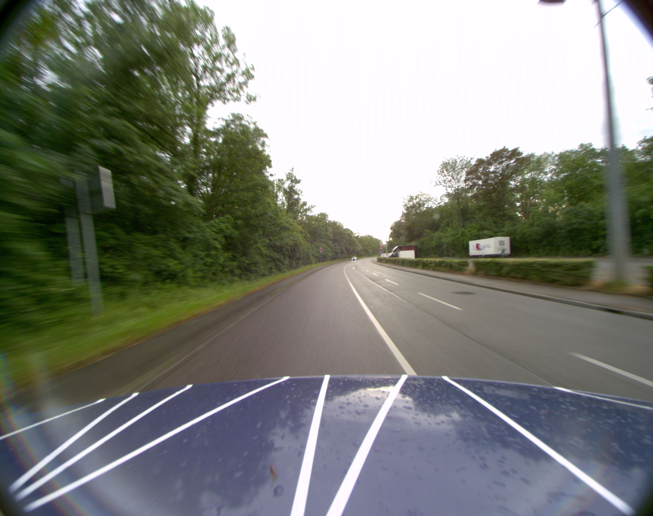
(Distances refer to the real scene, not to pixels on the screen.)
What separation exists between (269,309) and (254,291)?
348 cm

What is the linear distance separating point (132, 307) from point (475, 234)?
44508mm

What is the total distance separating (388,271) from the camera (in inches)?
895

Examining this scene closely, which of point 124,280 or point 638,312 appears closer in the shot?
point 638,312

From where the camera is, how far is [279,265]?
2322 cm

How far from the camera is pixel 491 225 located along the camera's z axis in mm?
36132

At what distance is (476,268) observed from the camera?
1325 centimetres

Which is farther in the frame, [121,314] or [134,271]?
[134,271]

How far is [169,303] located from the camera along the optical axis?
7.91m

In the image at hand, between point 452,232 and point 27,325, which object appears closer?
point 27,325

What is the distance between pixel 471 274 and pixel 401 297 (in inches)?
291

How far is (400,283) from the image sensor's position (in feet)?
44.5

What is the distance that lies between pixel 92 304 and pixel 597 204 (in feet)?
124

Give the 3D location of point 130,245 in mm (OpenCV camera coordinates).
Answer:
(-6963, -518, 8087)

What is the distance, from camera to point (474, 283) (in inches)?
456

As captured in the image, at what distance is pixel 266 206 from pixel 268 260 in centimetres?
763

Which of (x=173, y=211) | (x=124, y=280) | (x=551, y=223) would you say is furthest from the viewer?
(x=551, y=223)

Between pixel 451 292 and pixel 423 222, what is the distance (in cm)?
5670

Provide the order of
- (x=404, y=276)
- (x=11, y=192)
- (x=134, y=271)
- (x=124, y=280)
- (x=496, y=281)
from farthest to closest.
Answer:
(x=404, y=276), (x=496, y=281), (x=134, y=271), (x=124, y=280), (x=11, y=192)

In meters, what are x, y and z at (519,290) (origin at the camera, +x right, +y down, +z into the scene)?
(7.32, 1.16, 8.75)

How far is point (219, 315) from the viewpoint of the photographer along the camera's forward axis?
688cm

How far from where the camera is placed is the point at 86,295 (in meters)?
5.69

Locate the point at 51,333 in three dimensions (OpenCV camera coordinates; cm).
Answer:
(-591, 156, 491)
